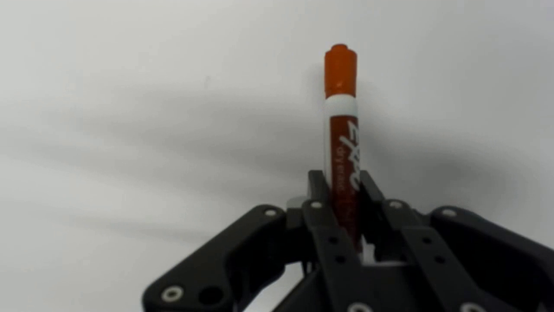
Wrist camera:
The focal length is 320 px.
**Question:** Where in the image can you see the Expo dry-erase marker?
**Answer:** (342,143)

